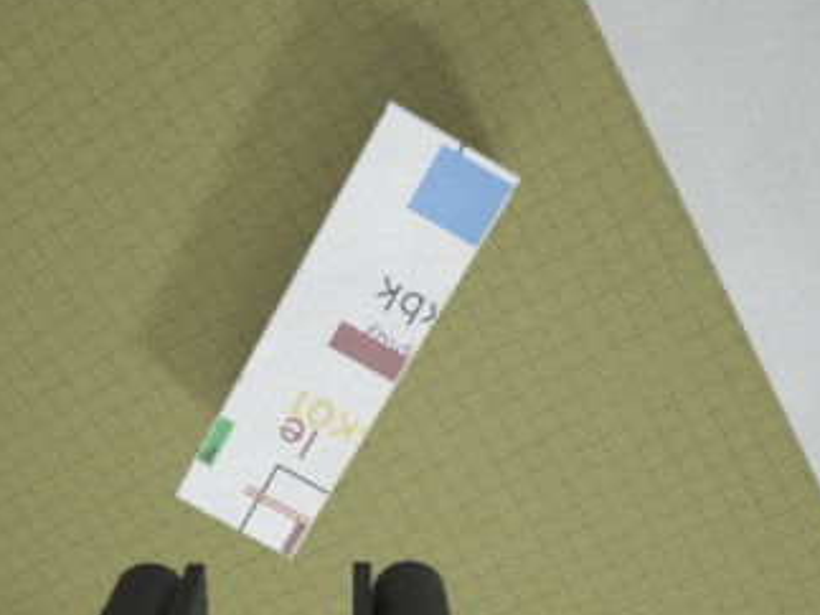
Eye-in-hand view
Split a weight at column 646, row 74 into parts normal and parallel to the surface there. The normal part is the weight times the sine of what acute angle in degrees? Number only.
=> 90
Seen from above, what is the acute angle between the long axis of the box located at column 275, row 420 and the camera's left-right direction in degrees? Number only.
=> 60
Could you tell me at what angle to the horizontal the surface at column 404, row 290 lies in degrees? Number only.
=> 0
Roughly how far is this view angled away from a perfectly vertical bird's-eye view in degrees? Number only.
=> 11
